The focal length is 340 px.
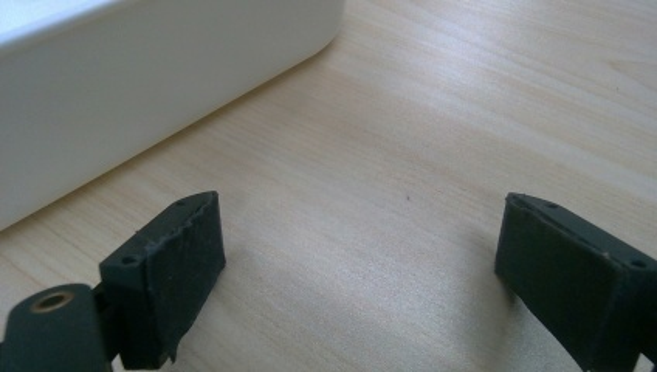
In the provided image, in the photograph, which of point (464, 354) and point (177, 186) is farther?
point (177, 186)

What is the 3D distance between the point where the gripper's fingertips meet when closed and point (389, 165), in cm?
2.0

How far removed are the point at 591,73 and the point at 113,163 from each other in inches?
7.36

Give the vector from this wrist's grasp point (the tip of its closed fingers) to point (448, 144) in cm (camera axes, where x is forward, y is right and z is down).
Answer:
(1.0, 3.5, -2.1)

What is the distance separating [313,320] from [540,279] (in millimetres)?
57

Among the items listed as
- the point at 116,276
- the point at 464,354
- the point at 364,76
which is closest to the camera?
the point at 116,276

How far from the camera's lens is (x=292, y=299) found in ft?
0.316

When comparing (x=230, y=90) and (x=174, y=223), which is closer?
(x=174, y=223)

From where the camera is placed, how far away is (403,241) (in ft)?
0.344

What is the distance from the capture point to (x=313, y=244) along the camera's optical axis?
105mm

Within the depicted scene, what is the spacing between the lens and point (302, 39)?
0.429 ft

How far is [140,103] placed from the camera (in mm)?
104

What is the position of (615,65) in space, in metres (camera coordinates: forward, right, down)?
(0.140, 0.121, -0.050)

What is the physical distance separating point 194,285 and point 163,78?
0.067 metres

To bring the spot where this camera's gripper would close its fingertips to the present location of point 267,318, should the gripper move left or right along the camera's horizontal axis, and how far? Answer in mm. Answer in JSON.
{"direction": "left", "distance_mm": 26}

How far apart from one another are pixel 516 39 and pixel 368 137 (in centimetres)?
8.6

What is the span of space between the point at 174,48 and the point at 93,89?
0.081ft

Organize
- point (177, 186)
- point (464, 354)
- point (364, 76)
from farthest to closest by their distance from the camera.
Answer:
point (364, 76)
point (177, 186)
point (464, 354)

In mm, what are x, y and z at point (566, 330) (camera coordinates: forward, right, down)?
(67, 48, 29)

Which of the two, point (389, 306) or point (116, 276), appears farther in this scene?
point (389, 306)

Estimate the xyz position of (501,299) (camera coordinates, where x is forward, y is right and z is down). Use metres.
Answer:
(0.097, 0.050, 0.033)

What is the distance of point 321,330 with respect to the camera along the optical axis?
0.303ft

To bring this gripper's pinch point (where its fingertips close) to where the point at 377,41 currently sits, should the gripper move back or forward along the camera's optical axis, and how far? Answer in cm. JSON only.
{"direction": "forward", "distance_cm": 3.5}

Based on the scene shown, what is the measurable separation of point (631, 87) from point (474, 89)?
63 millimetres

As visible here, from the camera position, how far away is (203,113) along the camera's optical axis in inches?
4.87

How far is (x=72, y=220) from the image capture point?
108mm

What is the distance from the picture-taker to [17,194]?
0.320ft
